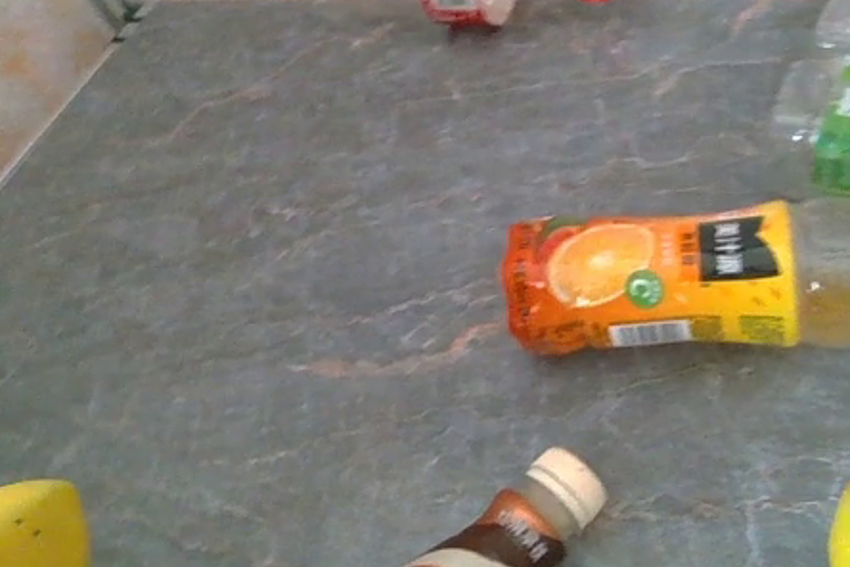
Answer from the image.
To help someone find the white cap at 559,470, should I tell them to look right of the orange juice bottle at 837,272 in the image? -> no
Would a leftward sideways sweep of the gripper, in the camera's view, be the direction that could clip the white cap at 559,470? -> no
